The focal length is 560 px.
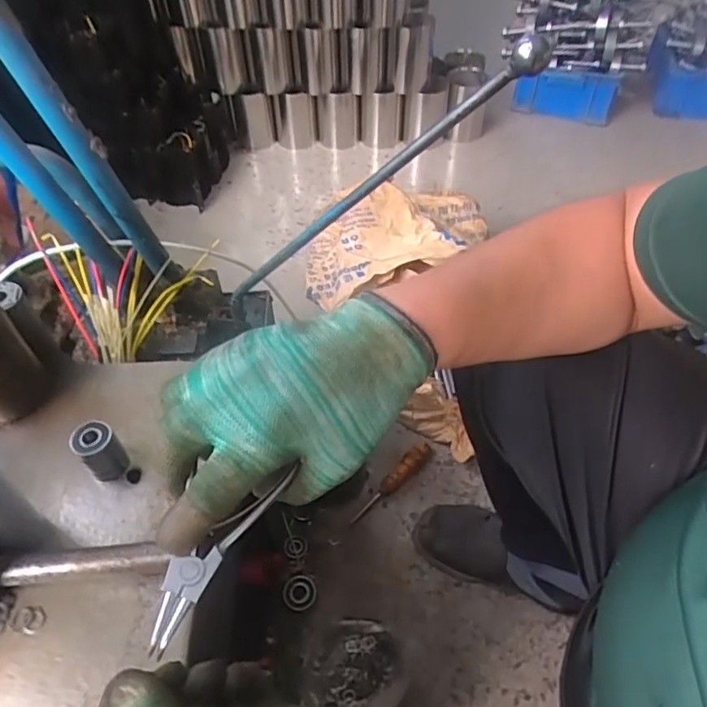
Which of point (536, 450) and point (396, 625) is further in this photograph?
point (396, 625)

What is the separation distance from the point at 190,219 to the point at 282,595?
0.974 m

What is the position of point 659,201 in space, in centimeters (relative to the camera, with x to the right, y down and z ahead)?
(20.2, -10.1, 36.7)

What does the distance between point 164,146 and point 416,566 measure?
115.2 centimetres

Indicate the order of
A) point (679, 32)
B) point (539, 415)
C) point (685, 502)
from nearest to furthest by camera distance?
1. point (685, 502)
2. point (539, 415)
3. point (679, 32)

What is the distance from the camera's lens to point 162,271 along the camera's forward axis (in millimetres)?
637

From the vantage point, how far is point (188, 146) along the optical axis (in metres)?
1.432

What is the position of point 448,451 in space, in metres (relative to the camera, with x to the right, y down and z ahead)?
(0.165, 0.170, 0.964)

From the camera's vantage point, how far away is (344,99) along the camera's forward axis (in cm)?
157.7

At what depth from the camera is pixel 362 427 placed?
29.8 centimetres

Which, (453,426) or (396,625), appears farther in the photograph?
(453,426)

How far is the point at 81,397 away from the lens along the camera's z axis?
1.676ft

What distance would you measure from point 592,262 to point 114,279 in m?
0.500

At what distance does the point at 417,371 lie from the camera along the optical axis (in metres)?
0.317

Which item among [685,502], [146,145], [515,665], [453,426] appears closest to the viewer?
[685,502]

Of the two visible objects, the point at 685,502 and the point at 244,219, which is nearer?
the point at 685,502

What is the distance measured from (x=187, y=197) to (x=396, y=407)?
1332 millimetres

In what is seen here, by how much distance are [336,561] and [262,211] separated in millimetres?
943

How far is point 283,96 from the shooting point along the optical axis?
1583 mm

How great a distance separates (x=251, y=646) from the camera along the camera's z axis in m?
0.750

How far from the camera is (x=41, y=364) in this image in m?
0.509

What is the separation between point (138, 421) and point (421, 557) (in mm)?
530

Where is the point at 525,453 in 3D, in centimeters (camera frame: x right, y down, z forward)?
(16.3, 9.4, 52.6)
